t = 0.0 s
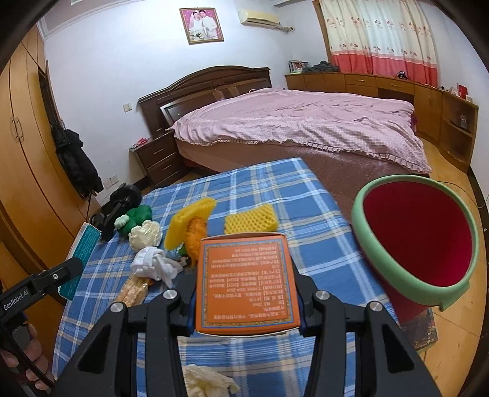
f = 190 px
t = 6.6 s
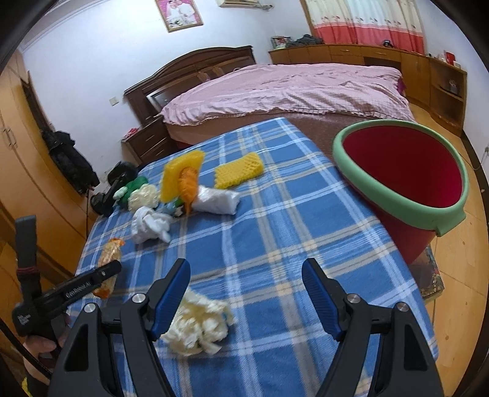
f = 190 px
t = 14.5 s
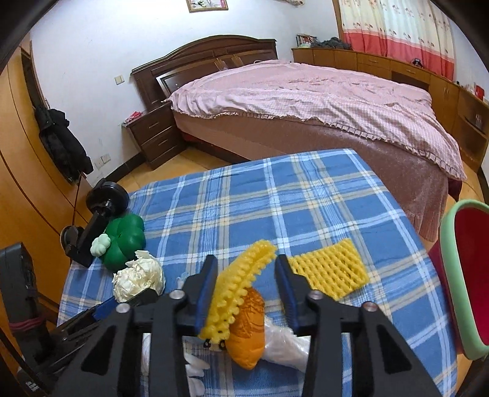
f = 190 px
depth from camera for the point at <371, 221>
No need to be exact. Looks like 19 centimeters.
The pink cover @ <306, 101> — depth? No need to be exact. 69 centimeters or so.
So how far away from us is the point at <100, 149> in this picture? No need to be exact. Around 136 centimeters.
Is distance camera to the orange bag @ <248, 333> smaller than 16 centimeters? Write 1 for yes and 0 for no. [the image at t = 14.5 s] 1
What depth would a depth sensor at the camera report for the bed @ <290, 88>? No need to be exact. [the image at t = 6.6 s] 82 centimeters from the camera.
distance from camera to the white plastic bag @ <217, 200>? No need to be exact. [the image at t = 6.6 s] The white plastic bag @ <217, 200> sits about 24 centimeters away.
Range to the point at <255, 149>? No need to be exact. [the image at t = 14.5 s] I'd say 97 centimeters.
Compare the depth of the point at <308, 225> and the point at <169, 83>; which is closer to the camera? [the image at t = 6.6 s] Should be the point at <308, 225>.
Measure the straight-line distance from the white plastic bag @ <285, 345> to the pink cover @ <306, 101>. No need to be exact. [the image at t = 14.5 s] Close to 86 centimeters.
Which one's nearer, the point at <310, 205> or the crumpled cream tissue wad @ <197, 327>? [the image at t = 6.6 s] That would be the crumpled cream tissue wad @ <197, 327>.
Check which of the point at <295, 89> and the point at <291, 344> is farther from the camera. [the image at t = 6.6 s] The point at <295, 89> is farther.
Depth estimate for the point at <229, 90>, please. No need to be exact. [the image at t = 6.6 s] I'd estimate 145 centimeters.
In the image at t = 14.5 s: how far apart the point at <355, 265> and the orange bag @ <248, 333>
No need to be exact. Somewhere around 11 centimeters.
